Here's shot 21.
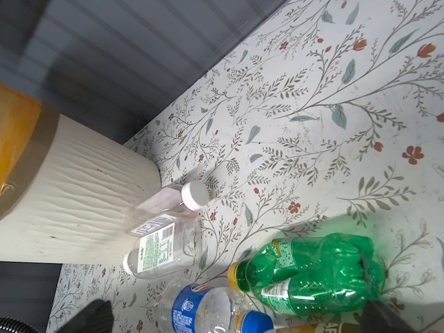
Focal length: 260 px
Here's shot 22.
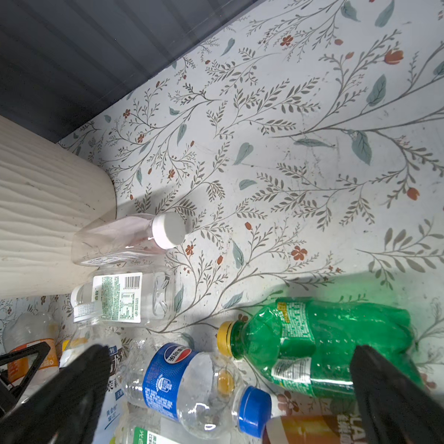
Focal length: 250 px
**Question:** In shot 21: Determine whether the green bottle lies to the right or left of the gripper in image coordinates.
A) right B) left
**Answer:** A) right

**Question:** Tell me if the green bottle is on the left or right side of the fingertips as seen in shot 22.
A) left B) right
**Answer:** B) right

